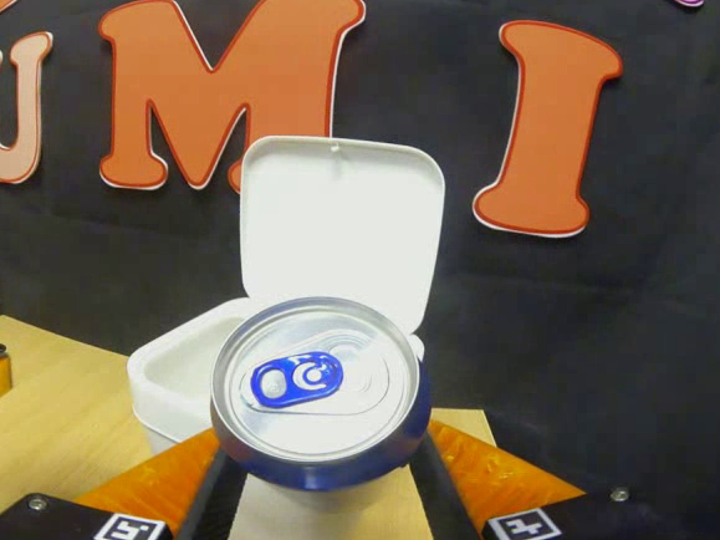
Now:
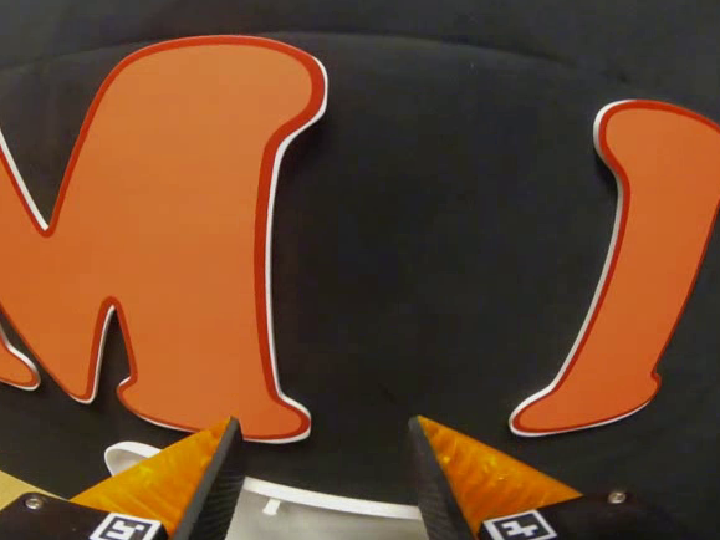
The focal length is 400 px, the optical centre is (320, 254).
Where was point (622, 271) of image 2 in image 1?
[522, 105]
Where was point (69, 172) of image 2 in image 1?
[232, 42]
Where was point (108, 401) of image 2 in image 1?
[218, 183]
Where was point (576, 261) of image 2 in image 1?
[490, 95]
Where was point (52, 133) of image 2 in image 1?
[221, 24]
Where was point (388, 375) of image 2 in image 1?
hidden
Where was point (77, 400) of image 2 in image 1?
[193, 187]
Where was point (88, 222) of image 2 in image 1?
[238, 67]
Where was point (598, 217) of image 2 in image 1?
[501, 74]
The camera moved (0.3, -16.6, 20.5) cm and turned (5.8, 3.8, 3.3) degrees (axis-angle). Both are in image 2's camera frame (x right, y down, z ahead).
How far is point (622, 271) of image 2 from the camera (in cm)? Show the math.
In image 1: (522, 105)
Lens distortion: too large to triangulate
Depth ≈ 18.9 cm
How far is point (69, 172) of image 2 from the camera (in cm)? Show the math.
In image 1: (232, 42)
Lens distortion: too large to triangulate
Depth ≈ 18.4 cm
